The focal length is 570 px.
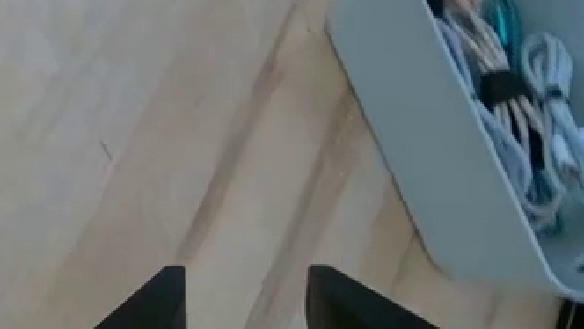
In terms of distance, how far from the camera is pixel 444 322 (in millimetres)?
336

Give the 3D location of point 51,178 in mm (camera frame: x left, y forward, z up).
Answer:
(113, 255, -6)

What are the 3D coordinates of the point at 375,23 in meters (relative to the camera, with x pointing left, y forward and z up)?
(-0.039, 0.294, 0.069)

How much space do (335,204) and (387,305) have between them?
0.229 meters

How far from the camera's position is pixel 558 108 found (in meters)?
0.330

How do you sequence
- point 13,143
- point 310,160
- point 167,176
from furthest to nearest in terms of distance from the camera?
point 310,160, point 167,176, point 13,143

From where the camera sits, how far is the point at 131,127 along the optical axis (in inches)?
10.87

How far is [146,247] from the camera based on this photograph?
0.269 metres

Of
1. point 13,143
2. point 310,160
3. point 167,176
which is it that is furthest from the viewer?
point 310,160

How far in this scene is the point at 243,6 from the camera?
316 mm

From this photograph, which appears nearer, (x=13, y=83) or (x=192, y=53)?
(x=13, y=83)

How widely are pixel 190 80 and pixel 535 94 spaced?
0.191m

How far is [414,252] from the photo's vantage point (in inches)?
13.18

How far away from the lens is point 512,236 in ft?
0.880

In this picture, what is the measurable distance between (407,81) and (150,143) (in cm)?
12.9

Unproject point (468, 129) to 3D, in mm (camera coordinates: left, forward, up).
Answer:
(-75, 265, 15)

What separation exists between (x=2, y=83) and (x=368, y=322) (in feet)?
0.765

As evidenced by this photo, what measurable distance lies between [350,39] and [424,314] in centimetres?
15.7

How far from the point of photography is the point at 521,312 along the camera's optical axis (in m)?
0.361

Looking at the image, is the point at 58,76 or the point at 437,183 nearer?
the point at 58,76

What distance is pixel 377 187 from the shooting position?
333 millimetres

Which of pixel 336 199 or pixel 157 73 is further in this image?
pixel 336 199
